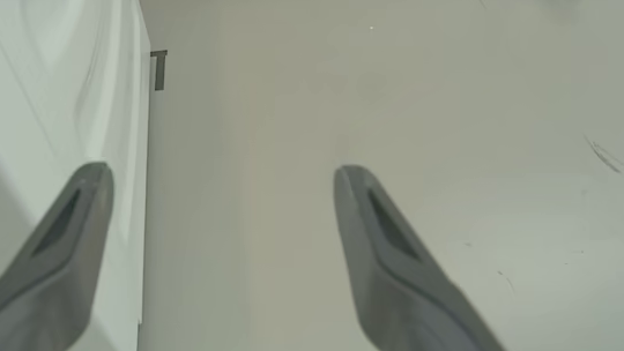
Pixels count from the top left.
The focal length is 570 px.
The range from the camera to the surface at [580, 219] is 23.1 in.
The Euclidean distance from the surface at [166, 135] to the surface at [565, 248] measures 16.5 in.
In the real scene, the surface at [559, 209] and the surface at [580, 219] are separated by 0.7 in, point to point.
